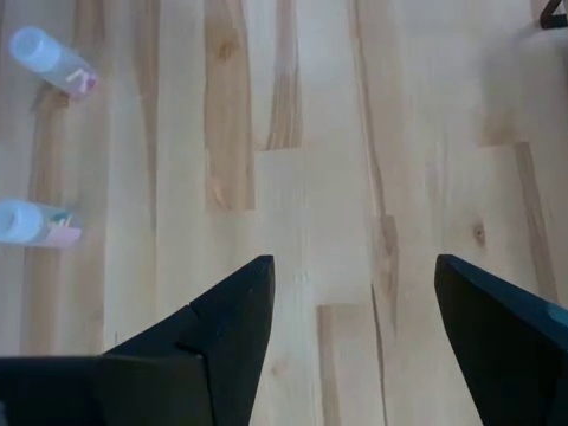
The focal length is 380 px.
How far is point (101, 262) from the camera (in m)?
0.324
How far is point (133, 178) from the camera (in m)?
0.335
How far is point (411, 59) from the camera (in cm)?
32.4
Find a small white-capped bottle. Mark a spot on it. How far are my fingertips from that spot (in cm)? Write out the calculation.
Where the fingertips would meet: at (365, 277), depth ≈ 10.9 cm
Small white-capped bottle: at (44, 57), depth ≈ 30.4 cm
Ahead = object depth - fingertip depth = 30.4 - 10.9 = 19.5 cm
Right of the fingertips ≈ -23.9 cm
Down from the fingertips ≈ -14.3 cm
Distance = √(ahead² + right² + down²) = √(19.5² + (-23.9)² + (-14.3)²) = 34.0 cm
